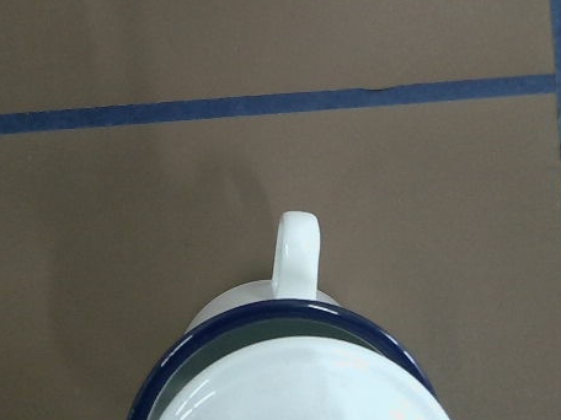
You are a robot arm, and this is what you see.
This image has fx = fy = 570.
Estimate how far from the lens the spot at <268, 128> is. Answer in cm. Roughly is fine.
approximately 28 centimeters

distance camera the spot at <304, 136>
Answer in cm. Roughly is fine.
approximately 28 centimeters

Tell me the distance from the viewpoint to the spot at <377, 113>. Answer in cm. Roughly is fine.
approximately 29 centimeters

The spot at <481, 181> is how far from the camera? Answer in cm. Roughly is fine.
approximately 29 centimeters

Guess how far the spot at <150, 361> is from the lens. Answer in cm. Roughly is fine.
approximately 28 centimeters

Work out how far the spot at <485, 404> is from the camera's viewpoint. Answer in cm. Roughly is fine.
approximately 29 centimeters

